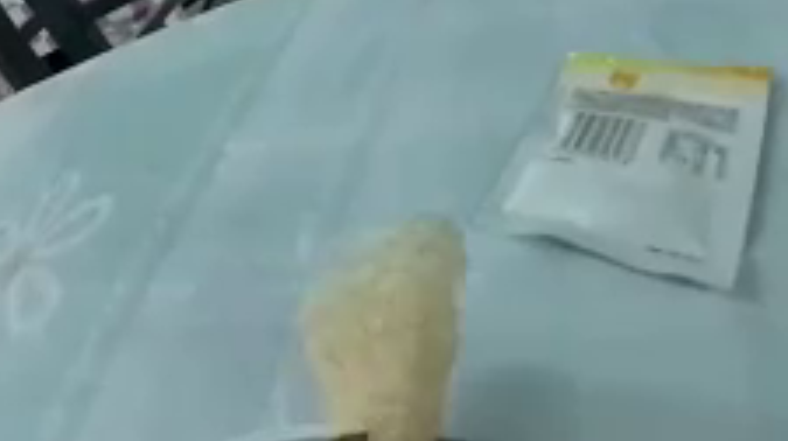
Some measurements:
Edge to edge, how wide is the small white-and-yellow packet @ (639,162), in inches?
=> I'd say 3.4 inches.
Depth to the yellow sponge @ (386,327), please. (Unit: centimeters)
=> It's about 10.3 centimeters away.
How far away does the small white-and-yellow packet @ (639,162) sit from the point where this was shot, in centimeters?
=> The depth is 18.8 centimeters.
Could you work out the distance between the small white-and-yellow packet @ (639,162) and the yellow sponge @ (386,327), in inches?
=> Best guess: 5.1 inches.
